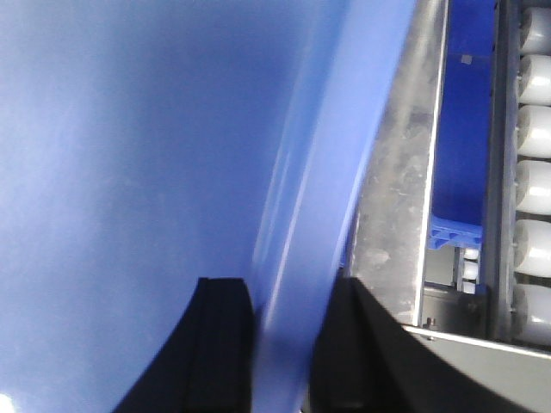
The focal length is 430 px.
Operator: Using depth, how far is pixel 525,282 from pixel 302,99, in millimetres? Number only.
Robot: 163
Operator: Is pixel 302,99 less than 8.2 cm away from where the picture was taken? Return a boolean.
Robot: False
